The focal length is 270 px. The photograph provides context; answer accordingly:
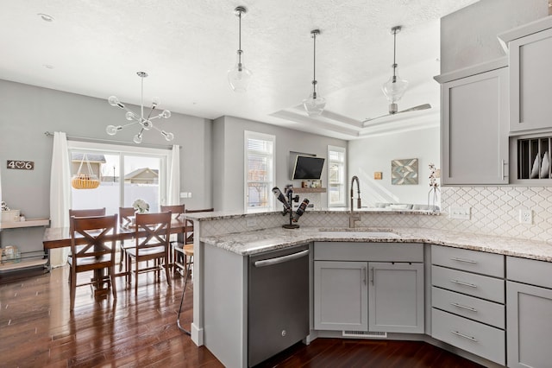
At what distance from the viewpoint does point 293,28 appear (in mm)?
2730

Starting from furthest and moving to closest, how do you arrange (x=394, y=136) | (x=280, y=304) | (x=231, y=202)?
(x=394, y=136)
(x=231, y=202)
(x=280, y=304)

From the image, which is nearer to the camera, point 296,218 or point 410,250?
point 410,250

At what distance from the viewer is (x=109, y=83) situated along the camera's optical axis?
4.10 meters

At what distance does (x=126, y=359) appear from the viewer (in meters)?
2.04

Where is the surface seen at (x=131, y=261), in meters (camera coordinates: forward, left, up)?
(3.94, 2.13, -1.14)

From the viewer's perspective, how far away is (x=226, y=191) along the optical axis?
590cm

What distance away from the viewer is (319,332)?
2.35 m

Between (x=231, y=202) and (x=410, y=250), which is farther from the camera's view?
(x=231, y=202)

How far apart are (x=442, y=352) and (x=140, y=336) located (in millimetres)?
2531

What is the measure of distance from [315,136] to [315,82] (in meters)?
5.45

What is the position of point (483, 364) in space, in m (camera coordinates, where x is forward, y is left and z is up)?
(1.96, -1.52, -1.32)

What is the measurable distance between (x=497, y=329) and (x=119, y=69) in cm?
477

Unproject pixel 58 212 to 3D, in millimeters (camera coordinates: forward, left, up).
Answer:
(4352, 3540, -470)

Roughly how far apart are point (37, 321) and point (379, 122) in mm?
7659

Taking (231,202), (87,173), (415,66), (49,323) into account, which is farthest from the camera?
(231,202)

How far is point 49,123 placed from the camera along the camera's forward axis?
4375 mm

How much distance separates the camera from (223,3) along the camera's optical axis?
2367 millimetres

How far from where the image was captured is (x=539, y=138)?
1.89 m

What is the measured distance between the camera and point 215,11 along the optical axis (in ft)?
8.09

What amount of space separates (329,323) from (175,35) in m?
3.20

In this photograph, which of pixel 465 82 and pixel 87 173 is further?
pixel 87 173

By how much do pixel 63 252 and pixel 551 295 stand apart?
5897mm
